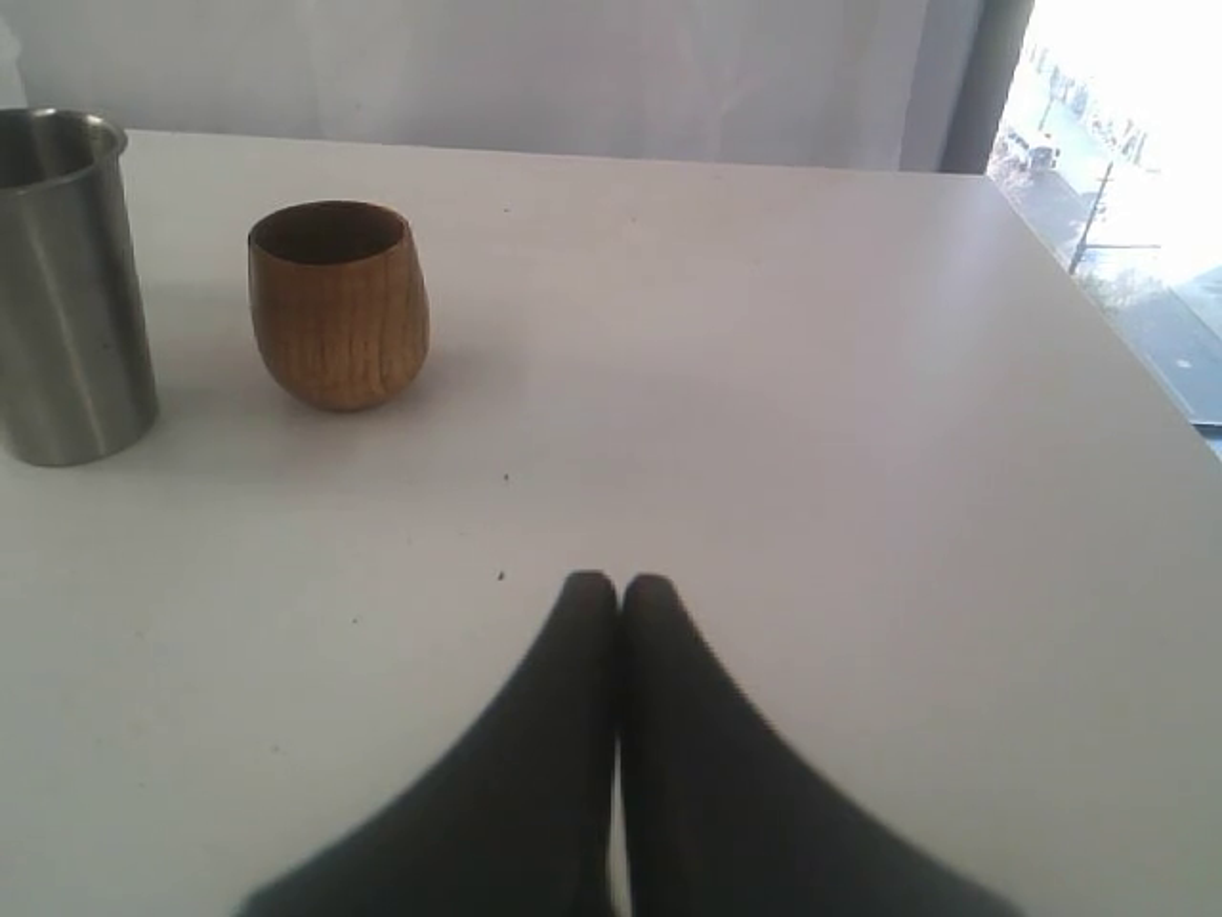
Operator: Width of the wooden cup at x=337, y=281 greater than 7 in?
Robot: No
